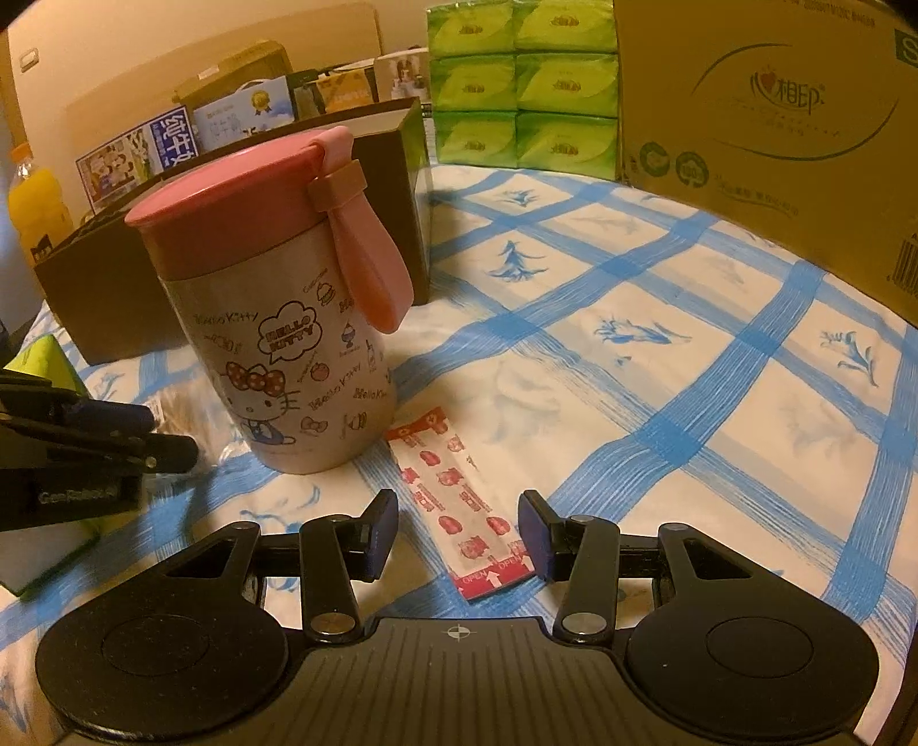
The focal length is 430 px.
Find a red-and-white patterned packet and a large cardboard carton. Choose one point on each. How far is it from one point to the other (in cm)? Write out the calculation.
Red-and-white patterned packet: pixel (479, 545), depth ≈ 15.6 cm
Large cardboard carton: pixel (773, 115), depth ≈ 23.4 cm
Offset across the image ≈ 40.3 cm
Depth offset = 23.4 − 15.6 = 7.8 cm
Straight-line distance = √(offset across the image² + depth offset²) = √(40.3² + 7.8²) = 41.0 cm
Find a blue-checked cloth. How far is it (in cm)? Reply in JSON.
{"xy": [626, 356], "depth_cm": 22.2}
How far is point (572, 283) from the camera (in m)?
0.281
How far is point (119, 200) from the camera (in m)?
0.324
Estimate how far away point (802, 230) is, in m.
0.272
